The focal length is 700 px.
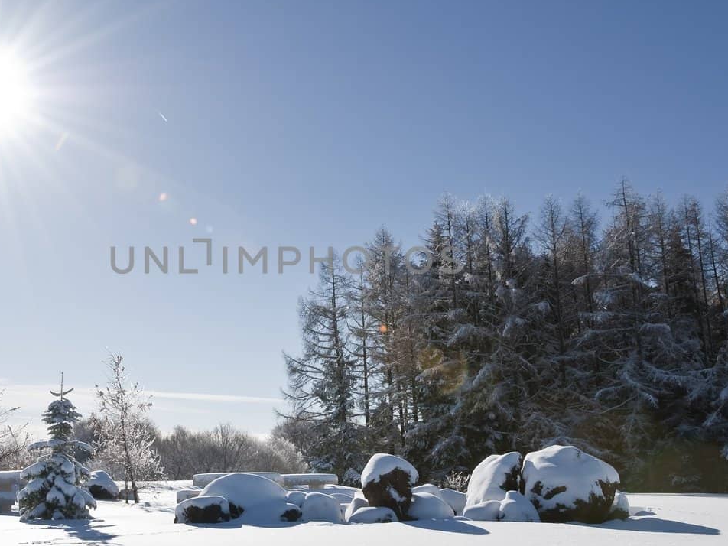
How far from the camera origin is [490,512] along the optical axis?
53.8 feet

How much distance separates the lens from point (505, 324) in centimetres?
3239

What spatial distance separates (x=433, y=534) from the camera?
13138 millimetres

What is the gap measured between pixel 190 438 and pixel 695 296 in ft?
155

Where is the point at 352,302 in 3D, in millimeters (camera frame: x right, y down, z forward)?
(-616, 1496, 35588)

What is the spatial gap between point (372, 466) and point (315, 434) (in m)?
17.2

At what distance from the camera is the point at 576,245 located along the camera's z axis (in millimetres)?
37323

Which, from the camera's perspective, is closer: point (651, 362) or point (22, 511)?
point (22, 511)

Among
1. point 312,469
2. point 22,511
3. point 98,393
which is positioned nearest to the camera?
point 22,511

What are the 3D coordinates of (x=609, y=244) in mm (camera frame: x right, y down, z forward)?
(12136, -1450, 36536)

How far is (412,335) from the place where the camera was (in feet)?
112

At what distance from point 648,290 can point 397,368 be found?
12366 millimetres

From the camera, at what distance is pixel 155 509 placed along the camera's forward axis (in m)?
20.6

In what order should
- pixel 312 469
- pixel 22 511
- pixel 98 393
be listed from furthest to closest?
pixel 312 469
pixel 98 393
pixel 22 511

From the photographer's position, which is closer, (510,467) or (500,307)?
(510,467)

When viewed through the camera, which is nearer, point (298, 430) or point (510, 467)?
point (510, 467)

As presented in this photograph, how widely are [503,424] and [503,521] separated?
16.7 meters

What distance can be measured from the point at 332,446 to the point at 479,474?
15865mm

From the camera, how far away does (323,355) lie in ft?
115

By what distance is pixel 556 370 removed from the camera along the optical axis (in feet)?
109

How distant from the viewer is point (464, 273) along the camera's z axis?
35.6 metres

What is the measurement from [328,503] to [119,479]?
78.1ft

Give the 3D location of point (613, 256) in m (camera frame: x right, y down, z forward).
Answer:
(12.09, -0.82, 35.76)
